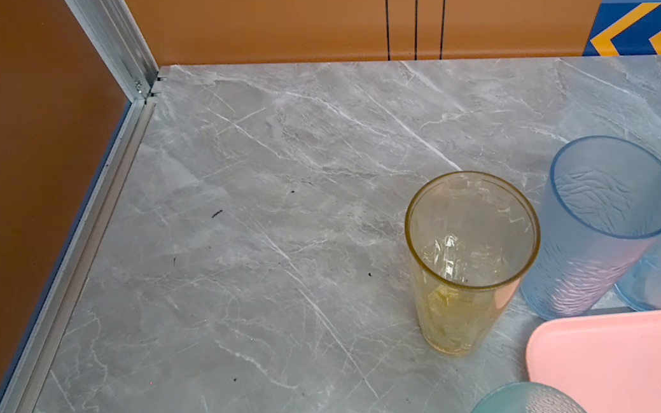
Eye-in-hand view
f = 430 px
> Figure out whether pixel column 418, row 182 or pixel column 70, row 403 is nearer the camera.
Pixel column 70, row 403
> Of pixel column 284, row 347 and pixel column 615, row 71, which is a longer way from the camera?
Pixel column 615, row 71
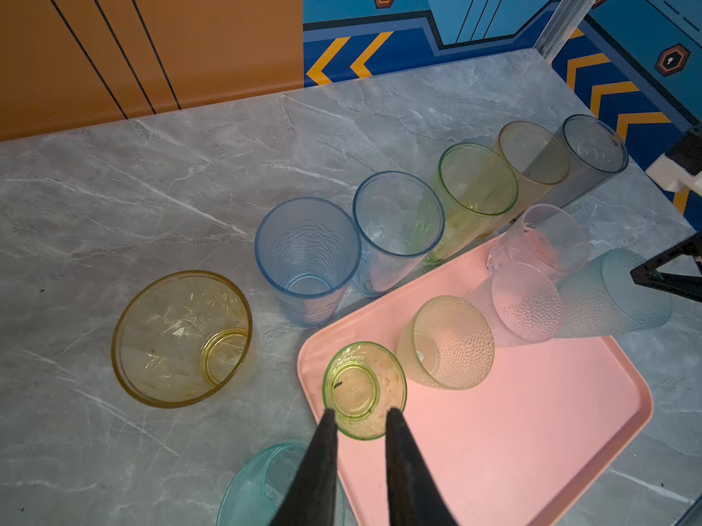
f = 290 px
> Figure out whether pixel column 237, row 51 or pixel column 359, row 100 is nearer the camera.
Pixel column 237, row 51
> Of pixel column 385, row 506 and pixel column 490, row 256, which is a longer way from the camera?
Pixel column 490, row 256
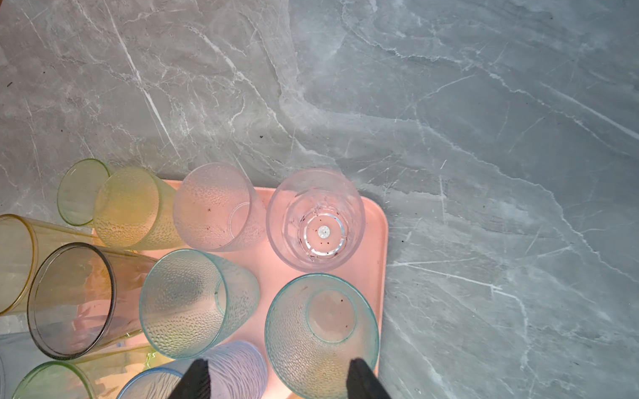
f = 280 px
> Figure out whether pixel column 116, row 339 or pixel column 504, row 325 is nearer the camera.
Pixel column 116, row 339
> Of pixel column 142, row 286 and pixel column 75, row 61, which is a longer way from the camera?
Pixel column 75, row 61
